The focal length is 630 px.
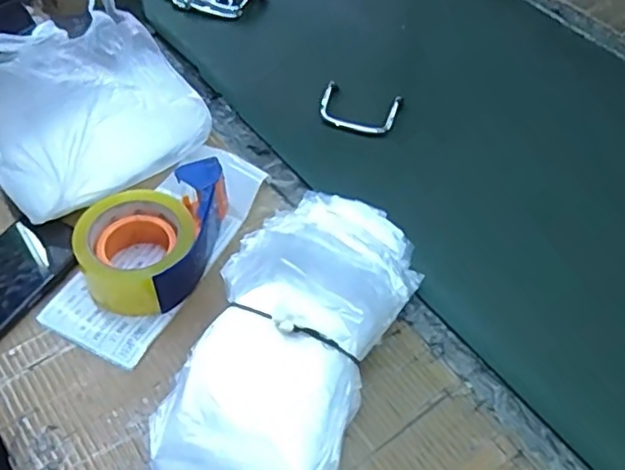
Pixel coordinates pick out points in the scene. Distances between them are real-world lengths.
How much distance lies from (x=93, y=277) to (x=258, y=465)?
23.6cm

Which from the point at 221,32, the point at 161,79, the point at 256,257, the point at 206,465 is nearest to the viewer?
the point at 206,465

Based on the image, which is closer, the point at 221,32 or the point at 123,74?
the point at 123,74

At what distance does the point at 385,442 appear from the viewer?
1.635 feet

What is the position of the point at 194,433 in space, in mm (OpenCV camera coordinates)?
(-84, 141, 444)

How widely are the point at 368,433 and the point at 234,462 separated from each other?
0.120m

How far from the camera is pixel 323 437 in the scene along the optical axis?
1.488ft

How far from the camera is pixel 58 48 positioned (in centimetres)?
55.5

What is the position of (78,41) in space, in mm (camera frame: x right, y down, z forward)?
(-214, -177, 572)

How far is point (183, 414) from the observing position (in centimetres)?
45.1

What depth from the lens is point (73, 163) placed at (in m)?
0.584

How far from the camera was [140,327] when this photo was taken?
0.547 metres

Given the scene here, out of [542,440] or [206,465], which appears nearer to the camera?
[206,465]

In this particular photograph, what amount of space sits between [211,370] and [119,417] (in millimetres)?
92

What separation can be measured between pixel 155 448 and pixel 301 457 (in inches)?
4.10

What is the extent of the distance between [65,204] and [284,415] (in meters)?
0.301

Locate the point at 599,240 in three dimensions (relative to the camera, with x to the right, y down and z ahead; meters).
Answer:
(0.333, 0.007, 0.726)

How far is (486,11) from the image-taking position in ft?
3.022

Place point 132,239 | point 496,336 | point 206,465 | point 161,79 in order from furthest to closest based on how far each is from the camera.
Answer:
point 496,336 > point 161,79 > point 132,239 > point 206,465

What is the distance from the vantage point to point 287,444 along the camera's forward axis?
44.4 cm

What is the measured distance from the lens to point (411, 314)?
571 millimetres

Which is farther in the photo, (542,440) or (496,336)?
(496,336)

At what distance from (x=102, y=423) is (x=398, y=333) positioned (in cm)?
25.9
